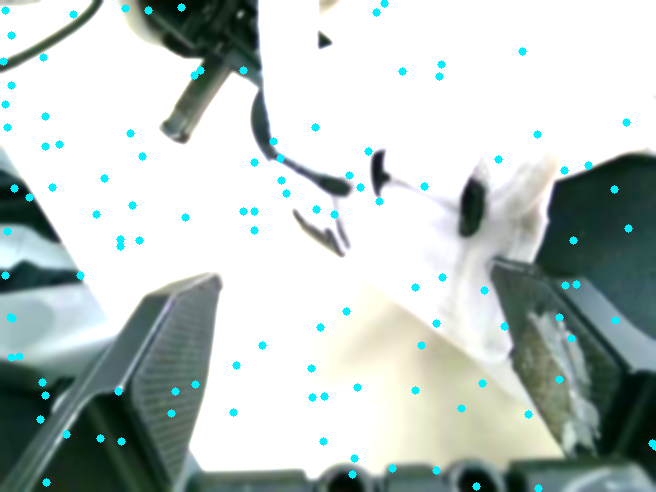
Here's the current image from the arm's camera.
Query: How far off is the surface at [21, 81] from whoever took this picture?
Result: 30.6 cm
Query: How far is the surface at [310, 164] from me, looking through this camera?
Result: 12.0 cm
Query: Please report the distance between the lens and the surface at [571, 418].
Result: 7.0 cm
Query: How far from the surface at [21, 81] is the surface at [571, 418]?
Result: 39.7 cm
